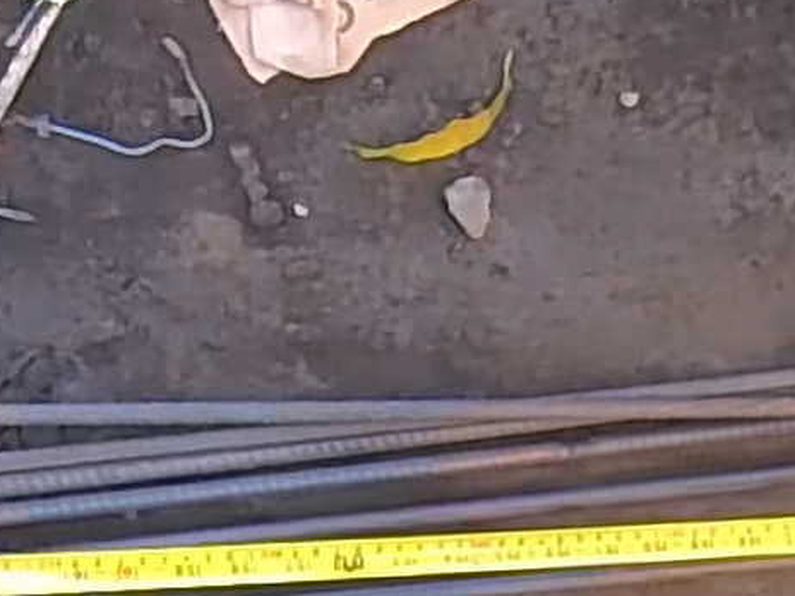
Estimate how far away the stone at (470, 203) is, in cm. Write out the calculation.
Endpoints: (471, 175), (471, 239)
Physical size ≈ 4.4 cm
Size in the image = 239 - 175 = 64 px
Focal length ≈ 1130 px
Distance from the camera = focal length × physical size / size in the image = 1130 × 4.4 / 64 = 77.7 cm
